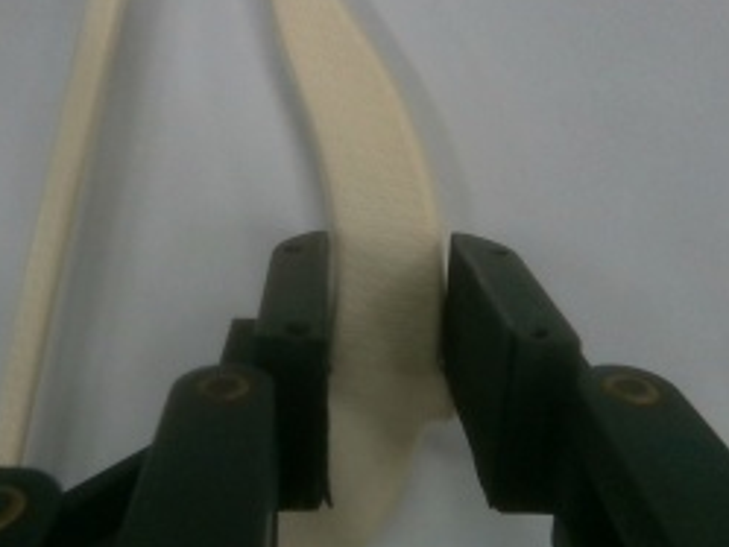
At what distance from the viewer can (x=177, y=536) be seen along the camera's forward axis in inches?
1.92

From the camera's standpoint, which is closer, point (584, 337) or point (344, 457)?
point (344, 457)

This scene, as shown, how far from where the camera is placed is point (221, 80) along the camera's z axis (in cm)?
11.4

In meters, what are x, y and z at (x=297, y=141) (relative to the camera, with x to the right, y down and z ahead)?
(-0.012, -0.024, 0.114)

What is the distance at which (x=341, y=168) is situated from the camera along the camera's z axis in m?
0.093

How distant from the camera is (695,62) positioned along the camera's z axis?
0.389 feet

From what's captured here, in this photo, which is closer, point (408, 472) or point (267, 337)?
point (267, 337)

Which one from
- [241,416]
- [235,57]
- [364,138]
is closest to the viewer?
[241,416]

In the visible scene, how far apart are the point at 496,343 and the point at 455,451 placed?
3.2 cm

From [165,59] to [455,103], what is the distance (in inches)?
2.12

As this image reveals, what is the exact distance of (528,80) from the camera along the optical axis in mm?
117

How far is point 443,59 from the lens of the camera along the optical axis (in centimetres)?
11.6

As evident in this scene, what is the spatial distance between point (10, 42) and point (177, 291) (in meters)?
0.056

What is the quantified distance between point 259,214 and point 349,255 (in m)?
0.031

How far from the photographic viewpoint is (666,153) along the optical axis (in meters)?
0.120

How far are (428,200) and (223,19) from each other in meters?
0.053

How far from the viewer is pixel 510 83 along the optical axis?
11.7 centimetres

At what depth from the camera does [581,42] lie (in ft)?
0.385

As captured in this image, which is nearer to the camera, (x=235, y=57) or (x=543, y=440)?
(x=543, y=440)

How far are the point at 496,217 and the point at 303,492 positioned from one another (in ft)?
0.218

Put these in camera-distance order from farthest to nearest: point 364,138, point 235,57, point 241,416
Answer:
point 235,57, point 364,138, point 241,416

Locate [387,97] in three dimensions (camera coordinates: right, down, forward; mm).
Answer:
(3, -27, 96)

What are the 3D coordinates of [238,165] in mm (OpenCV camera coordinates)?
(-23, -20, 116)
